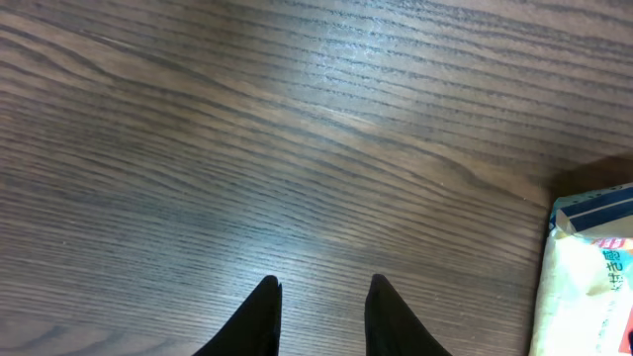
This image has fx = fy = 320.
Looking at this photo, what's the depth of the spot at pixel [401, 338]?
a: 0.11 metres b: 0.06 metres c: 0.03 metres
b: 0.06 metres
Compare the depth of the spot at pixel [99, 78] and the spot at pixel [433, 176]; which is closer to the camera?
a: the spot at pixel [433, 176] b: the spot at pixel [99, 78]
b: the spot at pixel [99, 78]
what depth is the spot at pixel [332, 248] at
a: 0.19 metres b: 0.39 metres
a: 0.19 metres
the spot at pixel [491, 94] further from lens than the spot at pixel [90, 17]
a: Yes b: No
a: Yes
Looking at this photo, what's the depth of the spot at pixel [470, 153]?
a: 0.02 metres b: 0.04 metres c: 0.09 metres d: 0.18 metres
d: 0.18 metres
